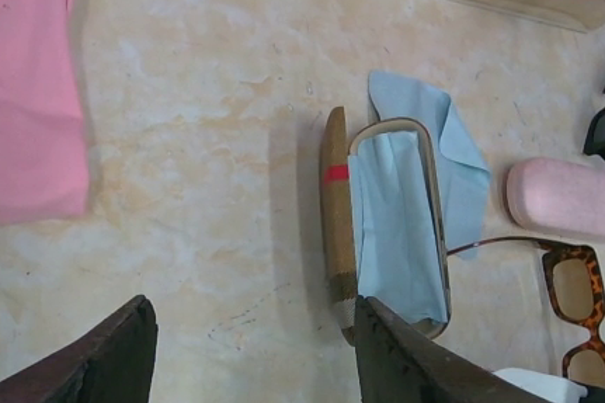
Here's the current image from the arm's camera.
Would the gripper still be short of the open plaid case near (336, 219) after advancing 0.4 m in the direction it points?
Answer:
no
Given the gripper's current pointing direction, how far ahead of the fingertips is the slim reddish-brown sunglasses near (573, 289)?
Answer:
0.184 m
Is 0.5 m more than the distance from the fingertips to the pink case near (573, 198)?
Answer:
yes
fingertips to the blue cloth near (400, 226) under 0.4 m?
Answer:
yes
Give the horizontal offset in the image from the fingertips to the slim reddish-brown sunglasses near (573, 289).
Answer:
right 0.266 m
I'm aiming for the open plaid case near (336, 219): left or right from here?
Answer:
right
